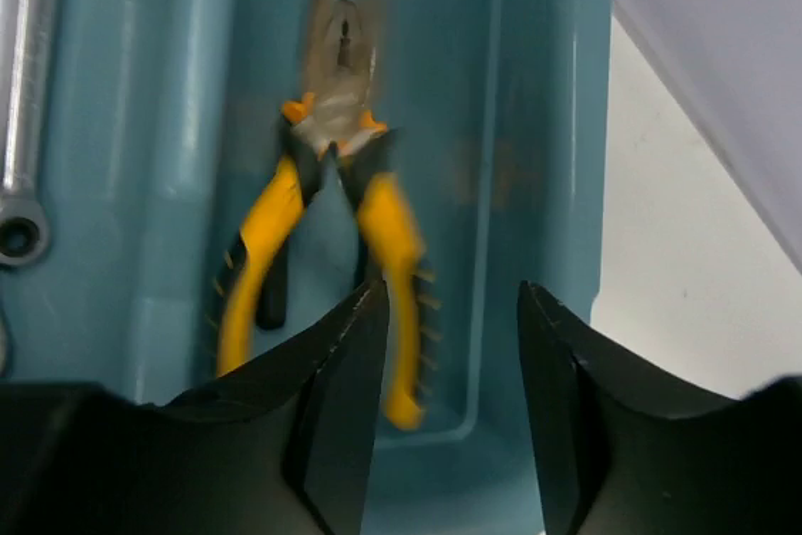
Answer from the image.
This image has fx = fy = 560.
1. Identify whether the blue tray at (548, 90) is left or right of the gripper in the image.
right
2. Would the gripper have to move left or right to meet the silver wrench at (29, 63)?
left
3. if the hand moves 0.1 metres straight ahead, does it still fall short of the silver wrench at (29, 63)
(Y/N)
N.
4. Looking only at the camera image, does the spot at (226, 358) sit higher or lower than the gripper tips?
Lower.
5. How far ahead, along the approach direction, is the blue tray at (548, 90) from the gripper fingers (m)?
0.089
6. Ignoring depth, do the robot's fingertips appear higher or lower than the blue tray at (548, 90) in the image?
Lower.
